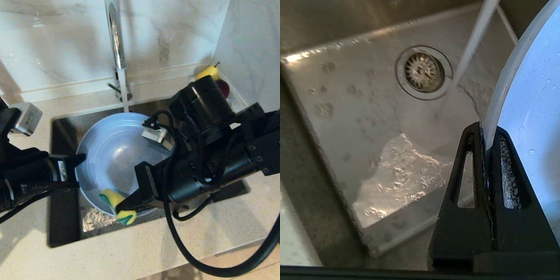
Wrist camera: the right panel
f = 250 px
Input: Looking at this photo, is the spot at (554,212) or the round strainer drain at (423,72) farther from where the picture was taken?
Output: the round strainer drain at (423,72)
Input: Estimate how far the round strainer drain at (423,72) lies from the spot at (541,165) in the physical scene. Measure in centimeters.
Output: 40.1 centimeters
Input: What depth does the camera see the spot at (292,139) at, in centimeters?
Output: 36.0 centimeters
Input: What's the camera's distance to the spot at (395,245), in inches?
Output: 17.6 inches
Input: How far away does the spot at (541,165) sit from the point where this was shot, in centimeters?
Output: 16.0 centimeters
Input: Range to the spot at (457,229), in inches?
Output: 3.1 inches
